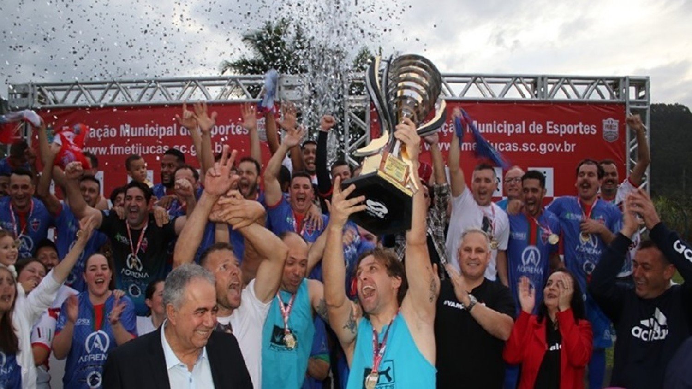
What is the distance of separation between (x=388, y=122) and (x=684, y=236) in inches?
833

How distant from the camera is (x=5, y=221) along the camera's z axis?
7059 mm

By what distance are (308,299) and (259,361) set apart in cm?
55

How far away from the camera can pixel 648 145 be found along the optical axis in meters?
8.94

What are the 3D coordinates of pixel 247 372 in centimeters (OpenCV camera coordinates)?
(-44, 79, 328)

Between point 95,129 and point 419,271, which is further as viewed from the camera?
point 95,129

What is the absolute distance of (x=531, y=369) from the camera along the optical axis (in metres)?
4.89

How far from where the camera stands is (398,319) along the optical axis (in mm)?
3533

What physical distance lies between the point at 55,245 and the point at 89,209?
51 cm

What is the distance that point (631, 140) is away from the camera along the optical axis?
1174 cm

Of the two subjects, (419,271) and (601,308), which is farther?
(601,308)

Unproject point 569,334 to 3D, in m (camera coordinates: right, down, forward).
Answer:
(1.47, 0.92, 4.89)

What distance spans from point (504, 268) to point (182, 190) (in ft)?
10.1

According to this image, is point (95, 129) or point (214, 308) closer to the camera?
point (214, 308)

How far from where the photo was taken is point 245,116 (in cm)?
732

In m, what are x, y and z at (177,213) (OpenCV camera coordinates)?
(-1.57, 0.17, 6.93)

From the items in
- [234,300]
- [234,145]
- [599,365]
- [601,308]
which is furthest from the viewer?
[234,145]

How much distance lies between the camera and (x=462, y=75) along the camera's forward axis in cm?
1130

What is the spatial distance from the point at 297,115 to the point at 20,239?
513 cm

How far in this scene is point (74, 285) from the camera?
6.94 metres

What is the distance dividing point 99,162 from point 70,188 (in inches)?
206

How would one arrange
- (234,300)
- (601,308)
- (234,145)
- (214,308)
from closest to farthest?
(214,308)
(234,300)
(601,308)
(234,145)

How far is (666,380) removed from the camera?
253 centimetres
